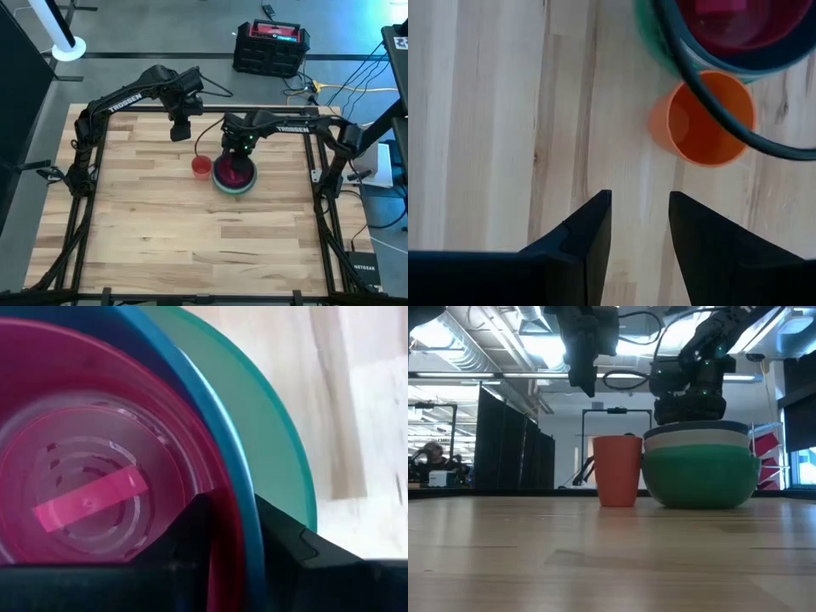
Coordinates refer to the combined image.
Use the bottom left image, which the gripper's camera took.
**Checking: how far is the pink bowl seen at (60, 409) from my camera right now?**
4.9 in.

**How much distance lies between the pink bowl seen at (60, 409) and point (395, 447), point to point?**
6.3 in.

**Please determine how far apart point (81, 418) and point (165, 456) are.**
1.7 in.

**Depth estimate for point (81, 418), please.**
4.9 in.

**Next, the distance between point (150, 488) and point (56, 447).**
1.9 in.

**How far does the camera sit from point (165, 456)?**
4.9 in.

